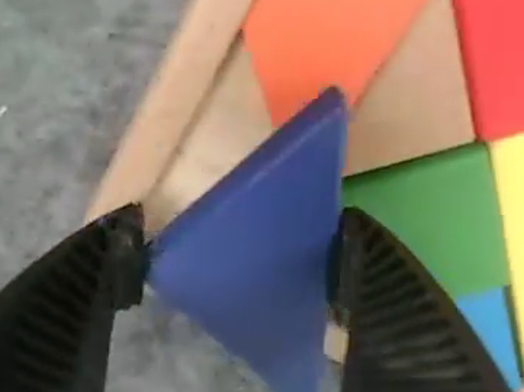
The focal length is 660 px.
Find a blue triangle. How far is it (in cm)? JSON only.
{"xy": [238, 260], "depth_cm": 11.8}
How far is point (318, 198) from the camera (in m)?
0.12
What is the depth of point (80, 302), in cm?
9.9
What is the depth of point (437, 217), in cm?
13.5
